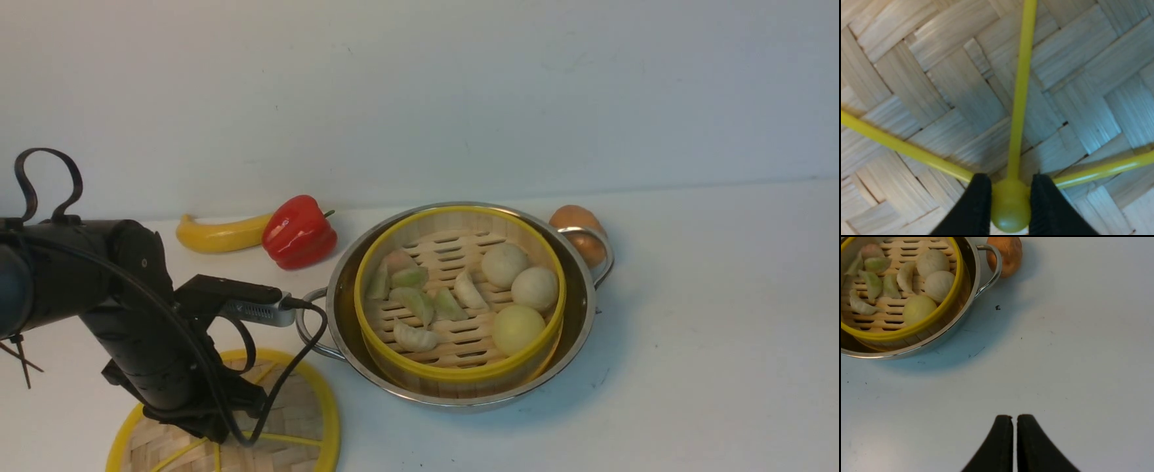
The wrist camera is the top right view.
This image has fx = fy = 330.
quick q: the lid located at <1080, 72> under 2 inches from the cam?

no

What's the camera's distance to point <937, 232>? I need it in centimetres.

7.9 centimetres

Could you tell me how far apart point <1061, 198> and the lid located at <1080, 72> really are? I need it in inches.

1.9 inches

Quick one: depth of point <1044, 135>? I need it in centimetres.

12.5 centimetres

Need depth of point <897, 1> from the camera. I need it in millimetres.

114 millimetres

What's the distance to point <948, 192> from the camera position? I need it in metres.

0.133 metres

